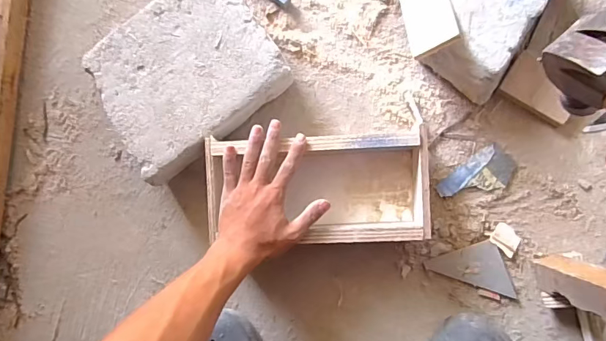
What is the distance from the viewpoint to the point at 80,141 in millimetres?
653

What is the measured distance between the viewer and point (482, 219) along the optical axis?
1.917 feet

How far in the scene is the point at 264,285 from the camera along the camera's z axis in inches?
24.25

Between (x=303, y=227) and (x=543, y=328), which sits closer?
(x=303, y=227)

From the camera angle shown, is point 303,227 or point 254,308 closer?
point 303,227

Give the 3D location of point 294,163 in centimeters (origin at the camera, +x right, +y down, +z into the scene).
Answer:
(-1.0, -0.9, 52.8)

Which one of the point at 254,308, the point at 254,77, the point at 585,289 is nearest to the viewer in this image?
the point at 585,289

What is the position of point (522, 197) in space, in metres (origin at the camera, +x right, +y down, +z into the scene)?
(0.301, 0.037, 0.586)

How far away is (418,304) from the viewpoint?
0.593 meters

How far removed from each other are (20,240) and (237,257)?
42.6 centimetres

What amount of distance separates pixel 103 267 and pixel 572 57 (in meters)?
0.645

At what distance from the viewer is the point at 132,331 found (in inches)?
12.72

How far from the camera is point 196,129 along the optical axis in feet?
1.847

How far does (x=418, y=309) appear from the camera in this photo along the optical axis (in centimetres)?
59.3

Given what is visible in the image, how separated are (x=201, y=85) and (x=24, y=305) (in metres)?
0.453

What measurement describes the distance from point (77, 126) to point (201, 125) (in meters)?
0.239

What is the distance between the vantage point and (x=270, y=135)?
536mm

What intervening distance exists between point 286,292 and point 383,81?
0.336m

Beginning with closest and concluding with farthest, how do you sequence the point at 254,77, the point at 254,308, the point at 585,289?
the point at 585,289 < the point at 254,77 < the point at 254,308

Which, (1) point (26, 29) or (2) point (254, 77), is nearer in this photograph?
(2) point (254, 77)

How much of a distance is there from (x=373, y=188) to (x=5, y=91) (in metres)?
0.577

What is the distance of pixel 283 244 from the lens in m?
0.513

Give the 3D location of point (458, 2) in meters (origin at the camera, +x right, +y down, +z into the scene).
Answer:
(0.192, -0.209, 0.535)
